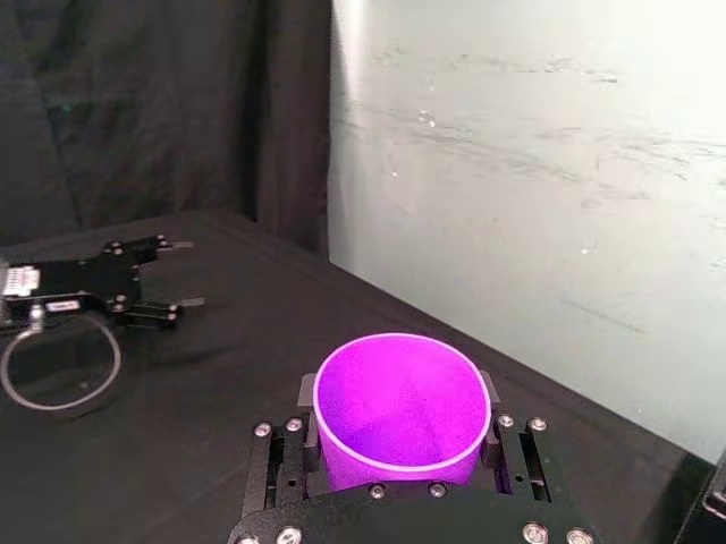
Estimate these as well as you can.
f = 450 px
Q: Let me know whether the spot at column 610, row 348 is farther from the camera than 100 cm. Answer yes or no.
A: no
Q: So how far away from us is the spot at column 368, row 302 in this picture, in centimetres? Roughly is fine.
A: Maybe 59 cm.
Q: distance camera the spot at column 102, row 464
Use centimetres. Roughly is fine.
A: Approximately 35 cm.
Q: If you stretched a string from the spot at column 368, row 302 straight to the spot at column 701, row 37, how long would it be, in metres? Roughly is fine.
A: Around 0.49 m, point to point.
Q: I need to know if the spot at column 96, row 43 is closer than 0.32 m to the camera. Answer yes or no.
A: no
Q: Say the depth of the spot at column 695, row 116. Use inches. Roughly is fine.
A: Its depth is about 20 in.
